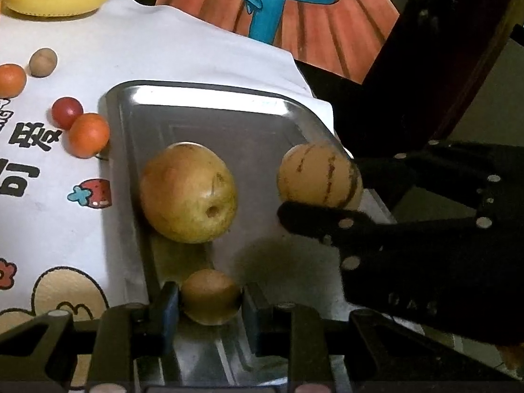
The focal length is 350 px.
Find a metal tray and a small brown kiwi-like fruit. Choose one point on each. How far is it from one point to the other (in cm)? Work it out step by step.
Metal tray: pixel (207, 101), depth ~ 32.1 cm
Small brown kiwi-like fruit: pixel (210, 295), depth ~ 15.1 cm
Offset in the image plane ~ 13.8 cm
Depth offset = 32.1 - 15.1 = 17.0 cm
Straight-line distance = sqrt(offset in the image plane**2 + depth offset**2) = sqrt(13.8**2 + 17.0**2) = 21.9 cm
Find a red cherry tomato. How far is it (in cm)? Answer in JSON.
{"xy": [67, 108], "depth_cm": 23.5}
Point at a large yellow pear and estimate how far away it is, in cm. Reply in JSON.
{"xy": [188, 192], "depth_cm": 16.7}
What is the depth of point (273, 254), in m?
0.217
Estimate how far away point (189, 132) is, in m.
0.286
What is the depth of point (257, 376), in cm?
15.7
